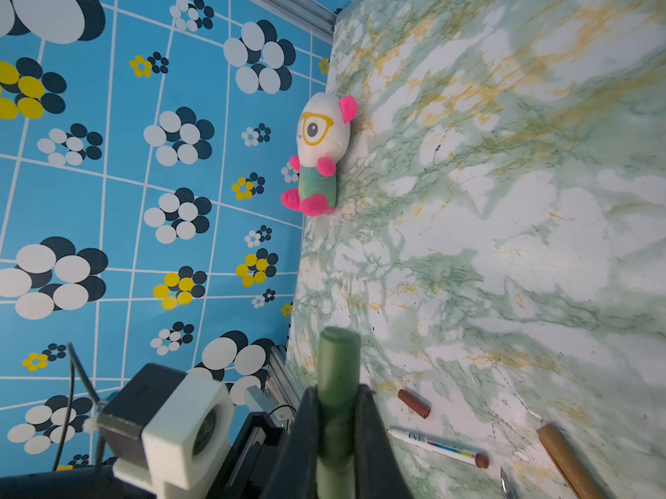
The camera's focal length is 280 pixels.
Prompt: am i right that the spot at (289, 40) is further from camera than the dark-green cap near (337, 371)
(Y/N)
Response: Y

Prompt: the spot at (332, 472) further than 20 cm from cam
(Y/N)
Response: N

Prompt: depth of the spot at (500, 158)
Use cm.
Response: 26.3 cm

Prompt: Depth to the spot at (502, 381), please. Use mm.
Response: 251 mm

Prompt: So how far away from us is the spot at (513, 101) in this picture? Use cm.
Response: 25.5 cm

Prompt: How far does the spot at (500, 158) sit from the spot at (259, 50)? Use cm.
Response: 52.3 cm

